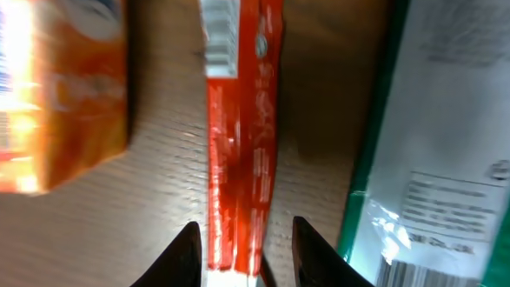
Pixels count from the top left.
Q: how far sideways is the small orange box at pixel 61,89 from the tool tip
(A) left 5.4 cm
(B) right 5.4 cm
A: A
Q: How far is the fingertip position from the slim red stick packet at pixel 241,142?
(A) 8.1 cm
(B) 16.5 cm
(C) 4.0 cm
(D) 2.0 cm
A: C
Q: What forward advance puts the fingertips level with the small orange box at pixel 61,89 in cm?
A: 1.2 cm
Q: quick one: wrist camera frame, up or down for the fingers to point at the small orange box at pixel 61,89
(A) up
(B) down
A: A
